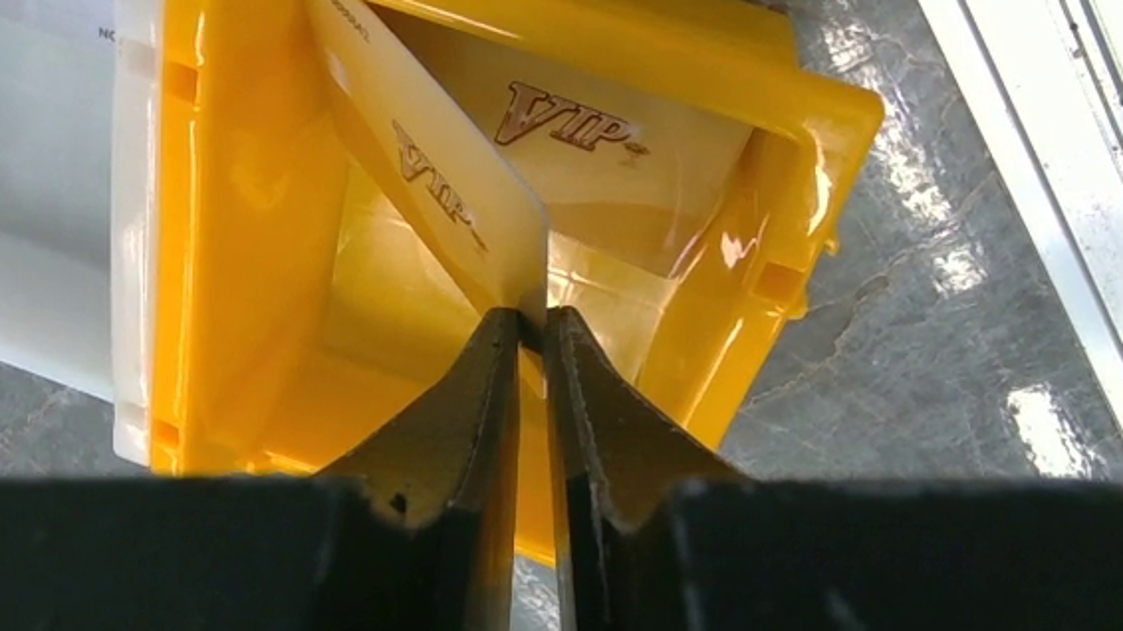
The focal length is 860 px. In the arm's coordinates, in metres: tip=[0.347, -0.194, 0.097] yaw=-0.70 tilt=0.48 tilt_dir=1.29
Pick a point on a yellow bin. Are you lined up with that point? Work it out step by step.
Yellow bin: pixel (314, 326)
Going straight down, the gripper lands at: (586, 200)
Offset right in the picture ≈ -0.087 m
Offset up in the picture ≈ -0.061 m
Picture right, in the arm's axes = (cos(yaw), sin(yaw)) = (cos(-0.70), sin(-0.70)) = (0.765, -0.644)
Picture up, in the arm's axes = (-sin(yaw), cos(yaw)) = (0.644, 0.765)
Move = offset right * picture right + offset up * picture up = -0.087 * (0.765, -0.644) + (-0.061) * (0.644, 0.765) = (-0.106, 0.009) m
Goal = tip + move = (0.347, -0.194) + (-0.106, 0.009) = (0.241, -0.185) m
Distance to move = sqrt((-0.106)^2 + 0.009^2) = 0.106 m
Lined up (within 0.02 m)? 0.106 >= 0.02, so no
